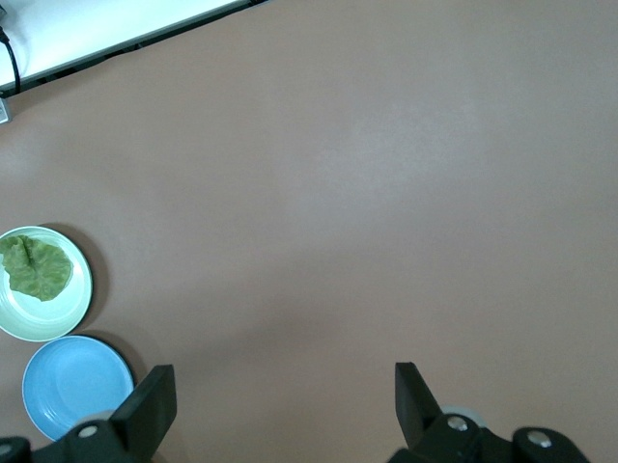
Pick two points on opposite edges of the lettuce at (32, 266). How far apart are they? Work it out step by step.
Actual size ≈ 9.5 cm
Edge pixels: (23, 292), (41, 241)
Size in the image = √((41 − 23)² + (292 − 241)²) = 54 px
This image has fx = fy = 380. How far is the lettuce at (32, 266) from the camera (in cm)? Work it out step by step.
Depth = focal length × actual size / size in the image = 380 × 9.5 / 54 = 66.9 cm
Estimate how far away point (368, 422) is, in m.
0.63
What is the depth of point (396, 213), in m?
0.60
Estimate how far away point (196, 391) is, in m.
0.64
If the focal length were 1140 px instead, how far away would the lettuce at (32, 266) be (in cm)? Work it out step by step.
Depth = focal length × actual size / size in the image = 1140 × 9.5 / 54 = 200.6 cm
